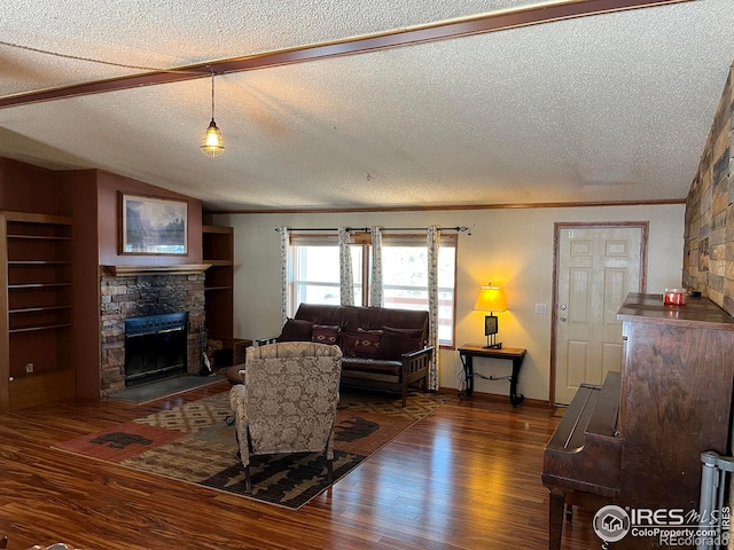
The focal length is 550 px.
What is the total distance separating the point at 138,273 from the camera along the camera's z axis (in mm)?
6566

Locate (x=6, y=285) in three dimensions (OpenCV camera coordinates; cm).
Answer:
(-369, 11, 563)

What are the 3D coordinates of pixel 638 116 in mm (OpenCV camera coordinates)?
(1726, -1011, 3500)

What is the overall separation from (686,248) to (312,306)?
4293 mm

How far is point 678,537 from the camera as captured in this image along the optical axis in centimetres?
241

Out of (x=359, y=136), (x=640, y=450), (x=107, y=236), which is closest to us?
(x=640, y=450)

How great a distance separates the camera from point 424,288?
6.88 m

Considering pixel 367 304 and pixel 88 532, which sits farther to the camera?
pixel 367 304

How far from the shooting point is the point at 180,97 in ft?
13.3

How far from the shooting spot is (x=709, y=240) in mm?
3291

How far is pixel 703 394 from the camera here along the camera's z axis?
7.72 feet

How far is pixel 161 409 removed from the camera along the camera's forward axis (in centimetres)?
582

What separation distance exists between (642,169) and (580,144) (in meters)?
0.84

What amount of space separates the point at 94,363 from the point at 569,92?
5.59m

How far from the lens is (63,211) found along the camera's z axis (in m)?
6.33

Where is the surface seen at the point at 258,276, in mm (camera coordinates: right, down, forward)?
(-1578, 25, 8008)

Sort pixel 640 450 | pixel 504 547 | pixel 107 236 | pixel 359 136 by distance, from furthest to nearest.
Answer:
pixel 107 236, pixel 359 136, pixel 504 547, pixel 640 450

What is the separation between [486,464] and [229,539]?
2.13 metres

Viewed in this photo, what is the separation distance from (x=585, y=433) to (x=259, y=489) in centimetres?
230

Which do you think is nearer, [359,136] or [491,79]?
[491,79]

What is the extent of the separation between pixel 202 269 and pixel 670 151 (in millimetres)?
5705

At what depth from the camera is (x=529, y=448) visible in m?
4.78

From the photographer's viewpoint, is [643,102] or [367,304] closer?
[643,102]
